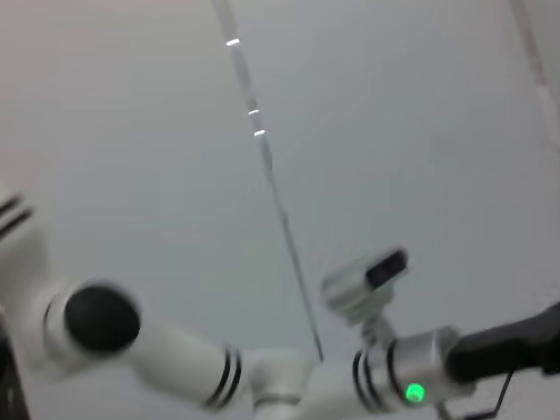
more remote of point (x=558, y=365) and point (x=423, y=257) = point (x=423, y=257)
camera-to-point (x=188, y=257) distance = 89.3 centimeters
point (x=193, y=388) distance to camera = 55.2 centimeters
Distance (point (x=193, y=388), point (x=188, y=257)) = 35.5 centimeters
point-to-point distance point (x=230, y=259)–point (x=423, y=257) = 26.3 centimeters
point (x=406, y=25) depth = 94.3 centimeters
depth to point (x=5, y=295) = 51.1 centimeters
